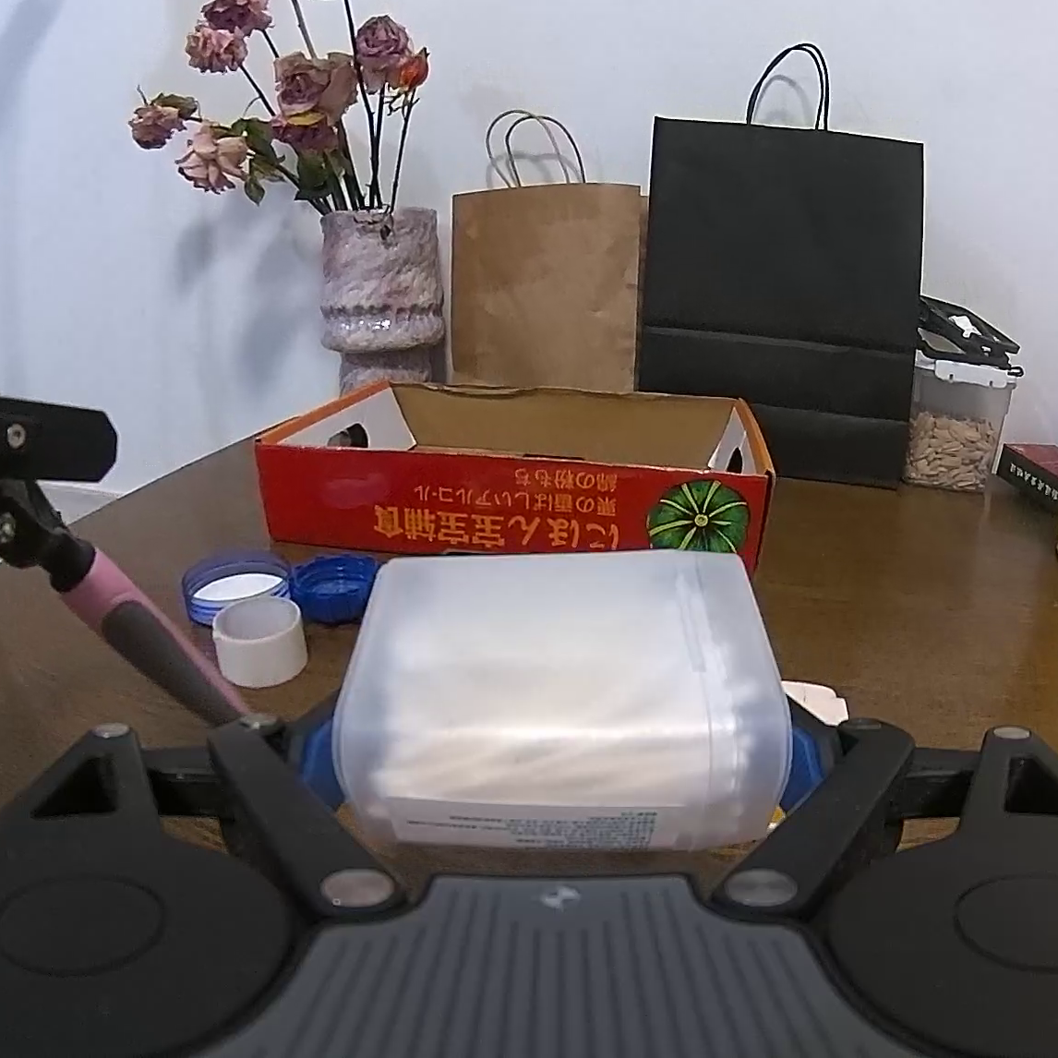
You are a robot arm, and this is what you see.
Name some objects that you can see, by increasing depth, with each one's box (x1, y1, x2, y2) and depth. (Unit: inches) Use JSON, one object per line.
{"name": "white tape roll", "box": [212, 596, 307, 688], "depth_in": 11.0}
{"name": "blue plastic lid", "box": [291, 554, 379, 625], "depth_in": 13.5}
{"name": "blue plastic lid", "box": [182, 551, 291, 626], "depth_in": 14.7}
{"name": "red cardboard box", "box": [255, 382, 774, 571], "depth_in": 15.7}
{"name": "pink flower", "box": [355, 15, 411, 91], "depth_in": 18.5}
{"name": "pink flower", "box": [274, 53, 358, 122], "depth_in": 19.2}
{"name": "pink flower", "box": [186, 21, 247, 73], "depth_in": 19.9}
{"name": "pink flower", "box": [176, 122, 250, 194], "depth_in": 20.4}
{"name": "pink flower", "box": [269, 114, 340, 152], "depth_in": 20.4}
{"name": "black paper bag", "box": [638, 44, 924, 486], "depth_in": 21.6}
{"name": "pink flower", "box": [129, 102, 185, 150], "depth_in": 22.0}
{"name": "textured flower vase", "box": [321, 208, 445, 393], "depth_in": 24.8}
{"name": "brown paper bag", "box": [451, 112, 645, 391], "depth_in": 25.3}

